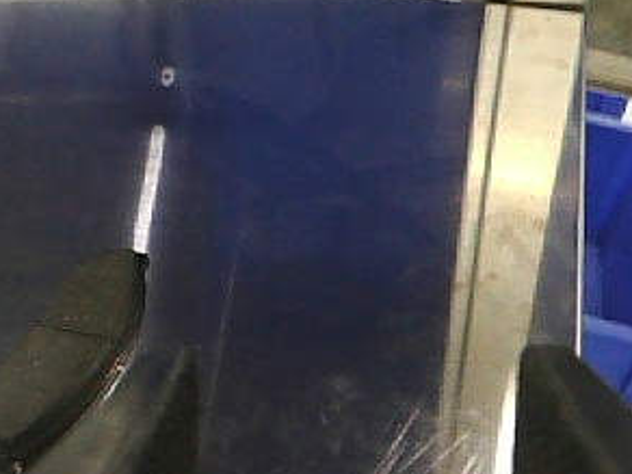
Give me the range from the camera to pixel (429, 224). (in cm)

49.8 centimetres

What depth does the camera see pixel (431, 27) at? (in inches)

24.8 inches

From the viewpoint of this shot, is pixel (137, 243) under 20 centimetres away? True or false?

false

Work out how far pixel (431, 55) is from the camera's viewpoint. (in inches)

23.9 inches

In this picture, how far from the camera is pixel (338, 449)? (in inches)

15.2 inches

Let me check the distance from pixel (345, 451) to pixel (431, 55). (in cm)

29.1 centimetres

